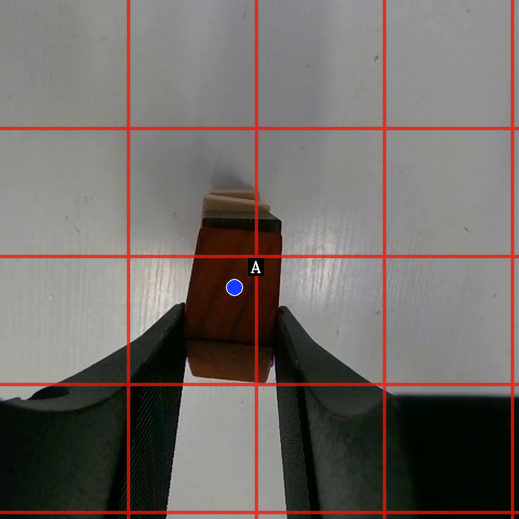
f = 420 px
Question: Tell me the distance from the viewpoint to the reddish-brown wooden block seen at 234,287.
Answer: around 5.5 inches

